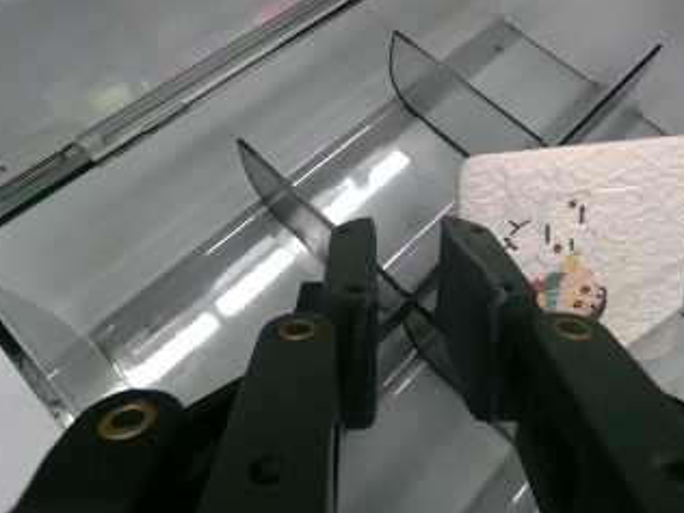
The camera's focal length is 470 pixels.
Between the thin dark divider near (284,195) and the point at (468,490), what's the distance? They're about 8.6 cm apart.
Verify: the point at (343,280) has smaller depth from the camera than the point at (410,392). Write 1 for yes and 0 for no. 1
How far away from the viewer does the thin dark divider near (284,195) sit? That's 12.2 cm.
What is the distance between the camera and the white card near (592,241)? It's 10.3 cm away.
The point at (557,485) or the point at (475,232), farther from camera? The point at (475,232) is more distant.
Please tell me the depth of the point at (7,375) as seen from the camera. The camera is 12.3 cm from the point at (7,375).
